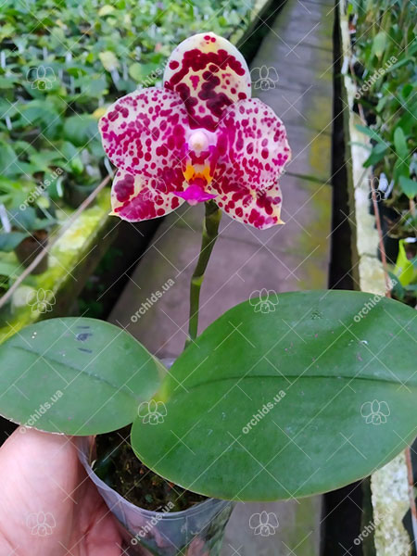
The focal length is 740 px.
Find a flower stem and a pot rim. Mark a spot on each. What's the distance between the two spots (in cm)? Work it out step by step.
Flower stem: pixel (202, 264), depth: about 33.1 cm
Pot rim: pixel (146, 512), depth: about 33.7 cm
Gap in the image plane: about 11.7 cm
Depth gap = 33.7 - 33.1 = 0.6 cm
Distance = sqrt(gap in the image plane^2 + depth gap^2) = sqrt(11.7^2 + 0.6^2) = 11.7 cm
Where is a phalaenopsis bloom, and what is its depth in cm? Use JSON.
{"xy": [197, 140], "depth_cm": 31.1}
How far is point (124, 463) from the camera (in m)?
0.367
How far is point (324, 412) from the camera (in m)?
0.291
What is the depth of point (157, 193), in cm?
32.9
